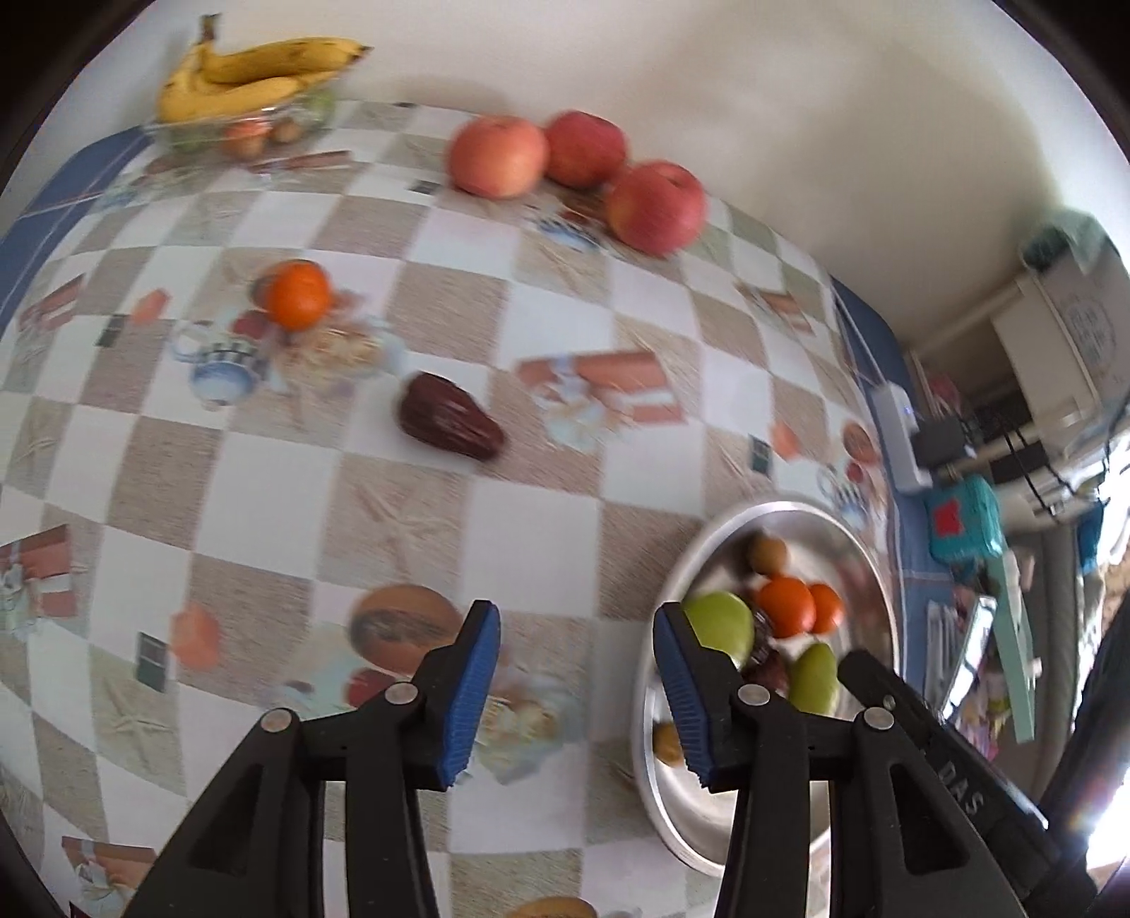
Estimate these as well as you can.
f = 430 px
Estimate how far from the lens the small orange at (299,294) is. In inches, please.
6.5in.
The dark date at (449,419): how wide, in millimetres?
Somewhere near 28mm.
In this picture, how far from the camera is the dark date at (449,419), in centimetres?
Its depth is about 18.0cm.
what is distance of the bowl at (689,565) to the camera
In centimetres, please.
Around 19.5cm.
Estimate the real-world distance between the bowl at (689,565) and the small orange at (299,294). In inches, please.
9.2in or so.
